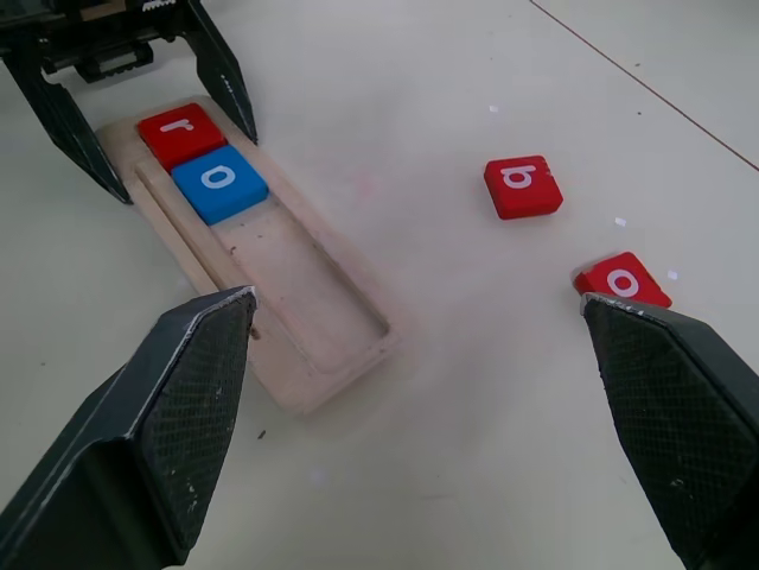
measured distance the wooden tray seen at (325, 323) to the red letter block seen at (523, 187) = 12 cm
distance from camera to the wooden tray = 19 cm
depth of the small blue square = 21 cm
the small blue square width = 3 cm
